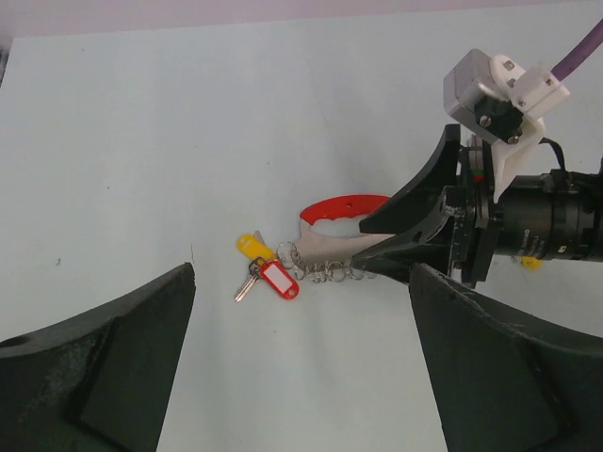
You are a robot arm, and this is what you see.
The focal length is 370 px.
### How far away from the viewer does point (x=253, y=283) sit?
38.3 cm

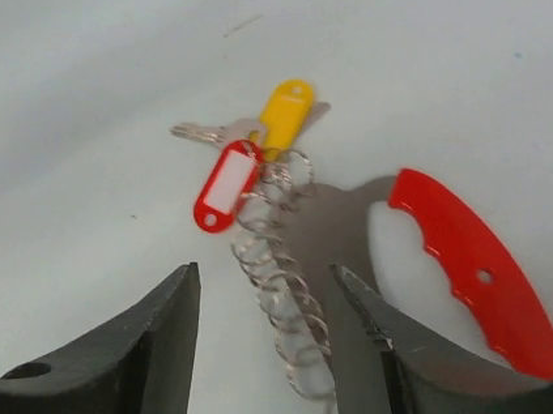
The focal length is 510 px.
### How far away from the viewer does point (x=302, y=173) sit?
24.7 cm

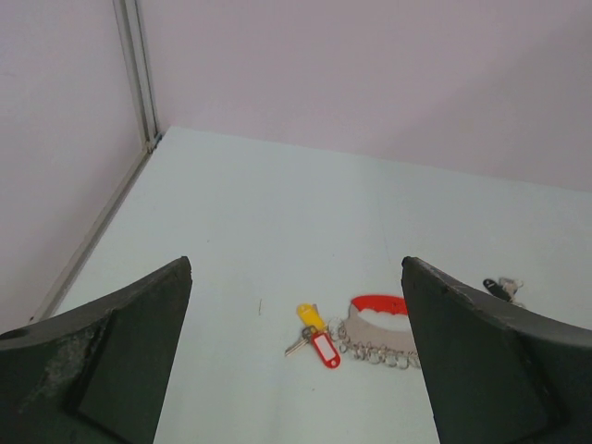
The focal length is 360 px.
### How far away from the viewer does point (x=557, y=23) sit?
54.6 cm

